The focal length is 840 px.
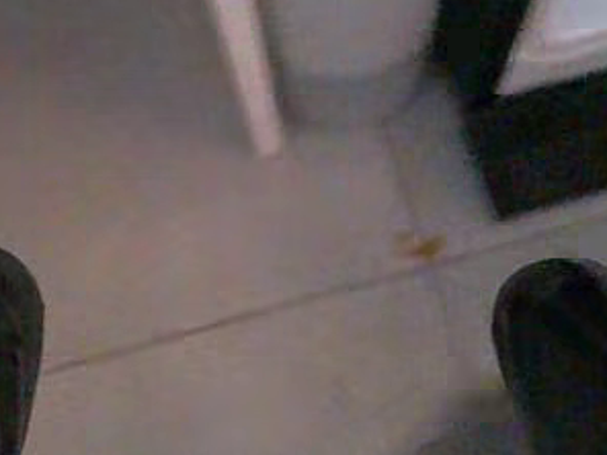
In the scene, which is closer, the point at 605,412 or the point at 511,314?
the point at 605,412

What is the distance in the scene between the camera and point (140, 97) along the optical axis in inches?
23.05

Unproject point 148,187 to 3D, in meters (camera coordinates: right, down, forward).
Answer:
(-0.108, -0.028, 0.567)

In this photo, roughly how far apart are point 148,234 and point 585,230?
28.3 centimetres

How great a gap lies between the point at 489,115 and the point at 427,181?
0.060m

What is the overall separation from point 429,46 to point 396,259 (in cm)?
13.6

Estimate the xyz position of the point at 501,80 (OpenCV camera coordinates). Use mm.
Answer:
(115, -87, 506)

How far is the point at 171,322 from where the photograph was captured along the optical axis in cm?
54.2

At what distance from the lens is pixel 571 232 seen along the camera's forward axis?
544 mm

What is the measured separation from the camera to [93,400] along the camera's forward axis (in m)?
0.530

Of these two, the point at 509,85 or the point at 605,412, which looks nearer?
the point at 605,412

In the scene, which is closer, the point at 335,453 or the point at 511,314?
the point at 511,314

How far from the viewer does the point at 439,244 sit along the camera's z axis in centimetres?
54.8

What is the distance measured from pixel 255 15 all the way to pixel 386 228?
7.61 inches

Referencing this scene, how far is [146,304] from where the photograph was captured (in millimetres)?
546

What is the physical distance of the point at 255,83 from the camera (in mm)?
464

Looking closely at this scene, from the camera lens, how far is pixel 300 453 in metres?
0.516
